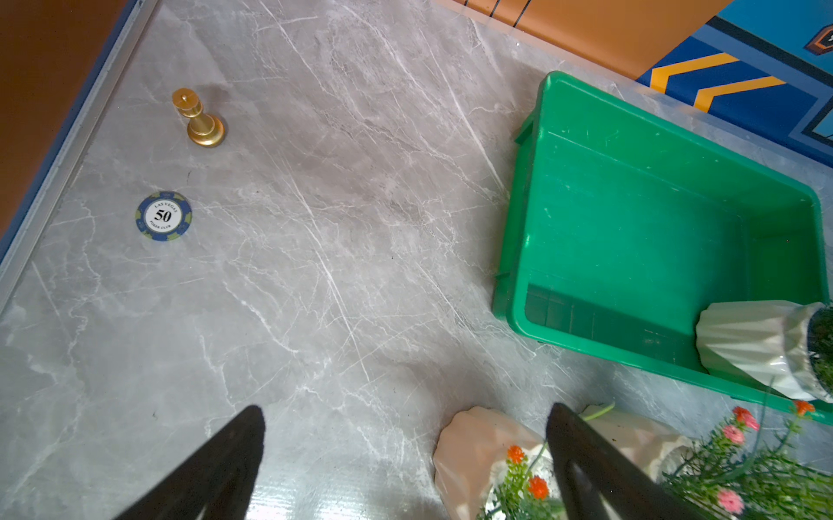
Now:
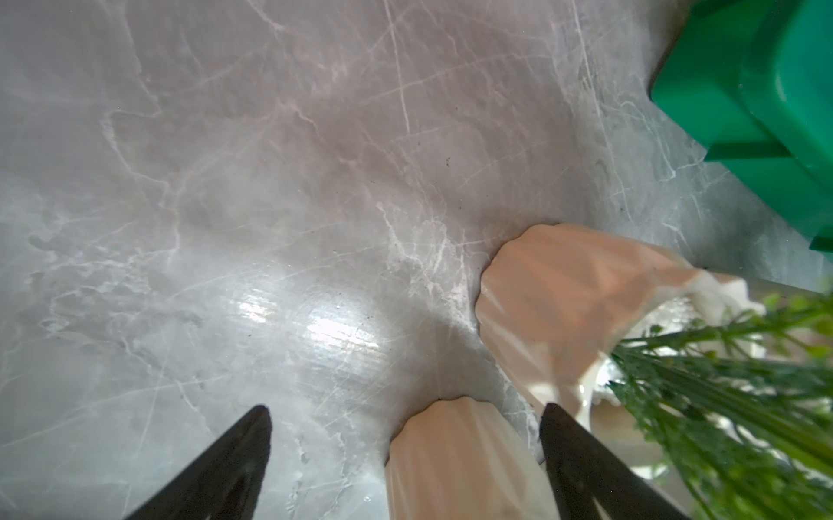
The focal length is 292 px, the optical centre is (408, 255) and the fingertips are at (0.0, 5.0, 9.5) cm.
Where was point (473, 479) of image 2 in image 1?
out of view
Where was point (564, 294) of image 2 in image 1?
[465, 469]
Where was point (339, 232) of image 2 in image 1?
[337, 453]
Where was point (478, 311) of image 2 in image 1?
[436, 485]
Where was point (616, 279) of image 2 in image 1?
[484, 456]
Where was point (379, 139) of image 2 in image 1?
[353, 389]
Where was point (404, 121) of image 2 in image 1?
[365, 376]
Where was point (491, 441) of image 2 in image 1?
out of view
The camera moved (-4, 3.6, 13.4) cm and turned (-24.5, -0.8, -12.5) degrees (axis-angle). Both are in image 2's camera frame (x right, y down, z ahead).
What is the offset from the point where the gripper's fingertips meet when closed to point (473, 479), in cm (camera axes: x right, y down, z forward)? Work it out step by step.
Same point in image 1: out of view, so can't triangulate
Estimated depth ≈ 14.2 cm
Right of the camera ≈ 3.2 cm
Down from the camera ≈ 10.2 cm
Offset = (right, down, depth) − fingertips = (3.2, 10.2, 14.2) − (0.0, 5.0, 9.5) = (3.2, 5.2, 4.7) cm
If I closed now, would that point be between the fingertips? no
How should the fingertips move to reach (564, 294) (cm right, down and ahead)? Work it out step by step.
Same point in image 1: (465, 469)
Lens distortion: small
Corrected for the turn = (465, 469) rotated by (24.5, 0.8, 12.5) degrees = (432, 322)
Disparity in x = 432 − 564 = -132 px
Pixels from centre = 432 − 408 = 24 px
Depth = (focal length × move right − pixels from centre × move ahead) / disparity = (292 × (-4) − 24 × 13.4) / (-132) = (-1168 − 321.6) / (-132) = -1489.6 / (-132) = 11.3 cm
Right of the camera = (x − centre x) × depth / focal length = (564 − 408) × 11.3 / 292 = 6.0 cm
Down from the camera = (y − centre y) × depth / focal length = (294 − 255) × 11.3 / 292 = 1.5 cm
Offset = (right, down, depth) − fingertips = (6.0, 1.5, 11.3) − (0.0, 5.0, 9.5) = (6.0, -3.5, 1.8) cm
If I closed now, would that point be between the fingertips? no
